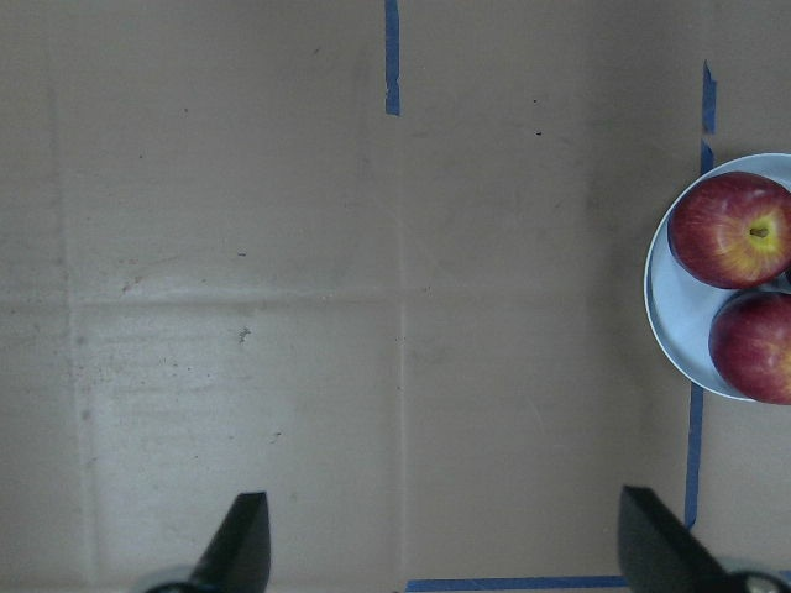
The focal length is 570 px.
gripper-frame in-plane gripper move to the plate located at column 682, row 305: 0.200 meters to the right, 0.024 meters up
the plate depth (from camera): 0.431 meters
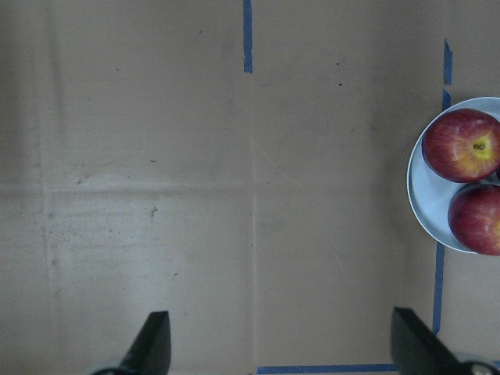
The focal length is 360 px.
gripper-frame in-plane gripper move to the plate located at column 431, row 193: 0.200 meters to the right, 0.024 meters up
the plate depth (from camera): 0.432 meters
